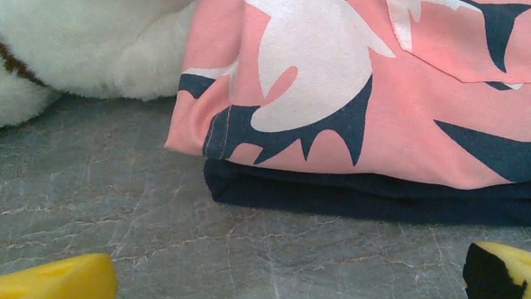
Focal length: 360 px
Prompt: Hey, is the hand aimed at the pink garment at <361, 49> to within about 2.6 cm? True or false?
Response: false

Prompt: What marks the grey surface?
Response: Pale, crack-like veins

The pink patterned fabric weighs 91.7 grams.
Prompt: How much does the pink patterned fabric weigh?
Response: 91.7 grams

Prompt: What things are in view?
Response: A white plush item, a pink patterned garment, a dark navy cloth, and yellow gripper tips on a grey surface.

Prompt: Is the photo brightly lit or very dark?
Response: Brightly lit

